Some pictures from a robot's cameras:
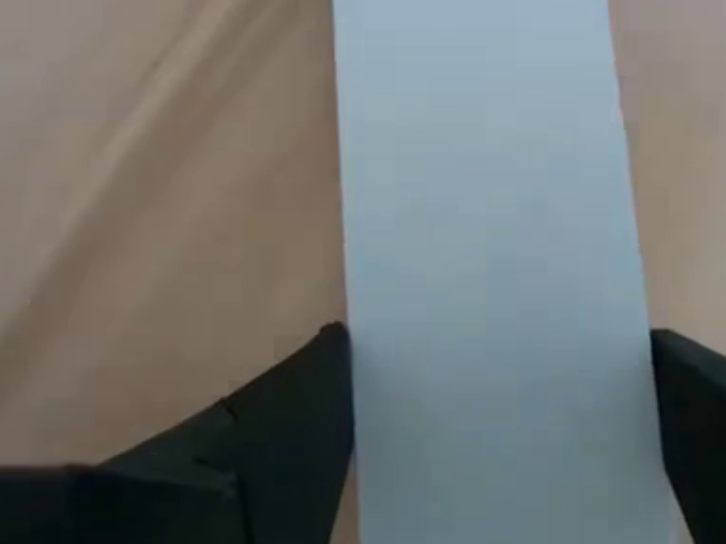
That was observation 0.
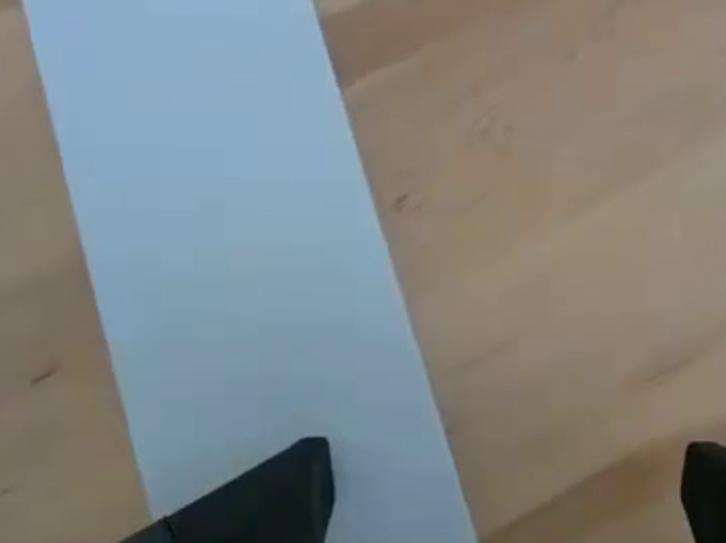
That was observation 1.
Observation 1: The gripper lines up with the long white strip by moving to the left.
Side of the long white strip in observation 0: right.
